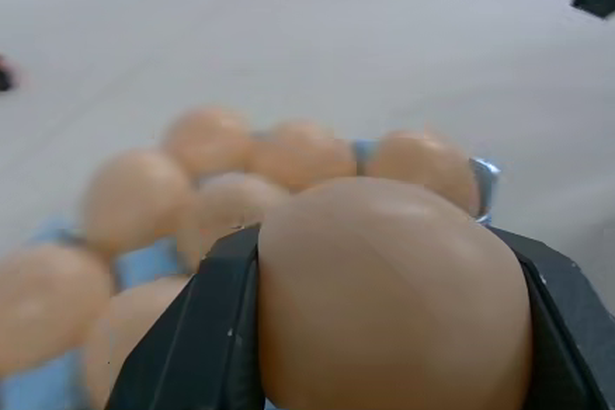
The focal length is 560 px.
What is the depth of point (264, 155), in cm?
20.2
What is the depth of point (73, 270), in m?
0.15
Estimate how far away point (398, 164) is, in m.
0.20
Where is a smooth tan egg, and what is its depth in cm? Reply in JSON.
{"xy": [395, 315], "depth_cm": 7.0}
